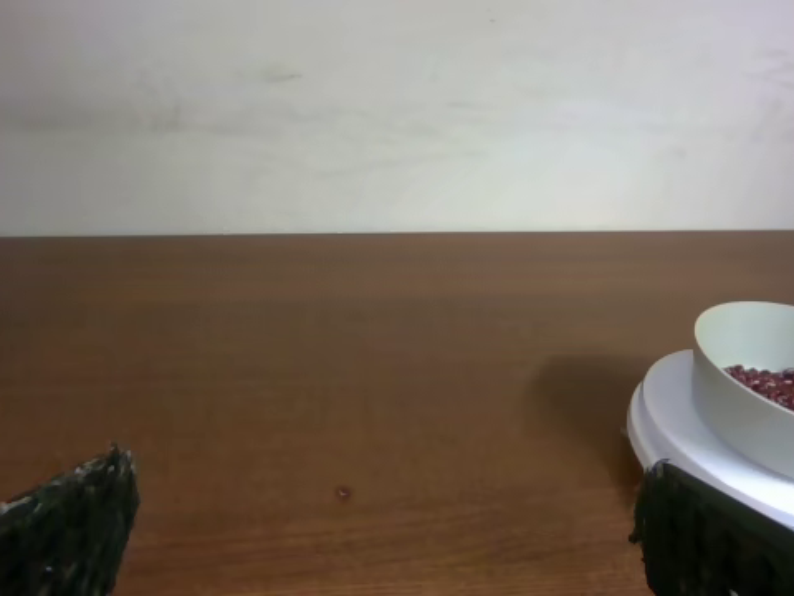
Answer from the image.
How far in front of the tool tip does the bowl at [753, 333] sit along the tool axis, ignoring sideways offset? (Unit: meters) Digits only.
0.224

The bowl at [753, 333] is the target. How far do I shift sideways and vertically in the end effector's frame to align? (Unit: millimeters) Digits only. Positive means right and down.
[+227, +96]

